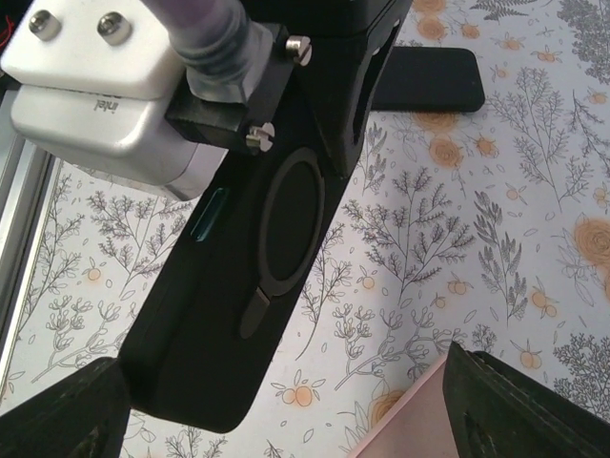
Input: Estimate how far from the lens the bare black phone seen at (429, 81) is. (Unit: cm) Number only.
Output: 37.8
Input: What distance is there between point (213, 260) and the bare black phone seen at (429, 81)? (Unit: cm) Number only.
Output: 33.2
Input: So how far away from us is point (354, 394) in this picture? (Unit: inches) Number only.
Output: 10.9
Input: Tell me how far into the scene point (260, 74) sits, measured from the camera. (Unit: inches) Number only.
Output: 2.7
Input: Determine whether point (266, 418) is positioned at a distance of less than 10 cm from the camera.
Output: No
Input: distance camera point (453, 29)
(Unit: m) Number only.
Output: 0.419
